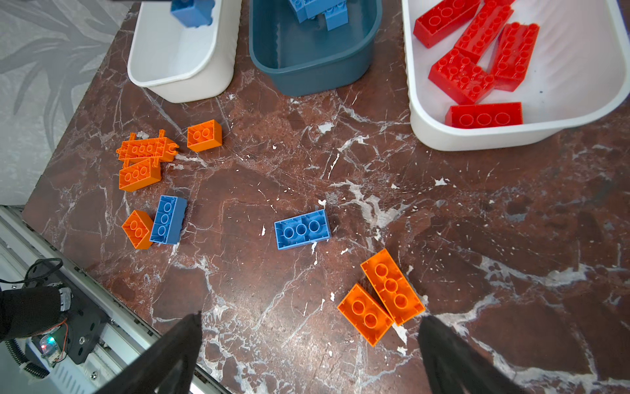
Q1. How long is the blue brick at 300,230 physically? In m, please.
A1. 0.066

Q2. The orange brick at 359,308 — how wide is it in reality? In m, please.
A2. 0.032

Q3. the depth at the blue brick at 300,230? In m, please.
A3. 0.272

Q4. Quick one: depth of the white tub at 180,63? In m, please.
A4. 0.413

